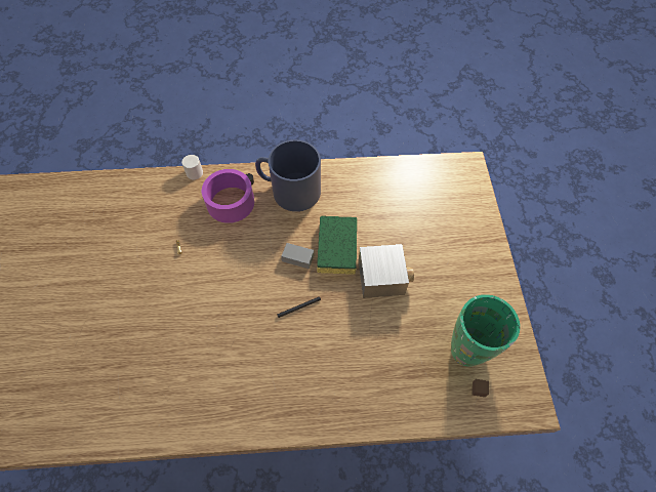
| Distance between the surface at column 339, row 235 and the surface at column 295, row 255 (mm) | 90 |
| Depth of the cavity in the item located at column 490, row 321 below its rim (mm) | 134 |
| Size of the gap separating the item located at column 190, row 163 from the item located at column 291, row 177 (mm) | 120 |
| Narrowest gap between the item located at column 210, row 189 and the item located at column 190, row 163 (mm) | 45 |
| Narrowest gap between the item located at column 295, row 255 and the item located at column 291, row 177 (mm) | 82 |
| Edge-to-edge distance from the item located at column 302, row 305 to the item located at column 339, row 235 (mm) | 48 |
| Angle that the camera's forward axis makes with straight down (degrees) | 29 |
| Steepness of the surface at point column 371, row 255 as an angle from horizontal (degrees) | 0 |
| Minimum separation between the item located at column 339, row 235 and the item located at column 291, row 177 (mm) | 42 |
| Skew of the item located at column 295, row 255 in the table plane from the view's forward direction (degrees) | 73 |
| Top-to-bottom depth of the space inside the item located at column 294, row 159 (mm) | 96 |
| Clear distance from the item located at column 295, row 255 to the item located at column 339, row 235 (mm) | 8 |
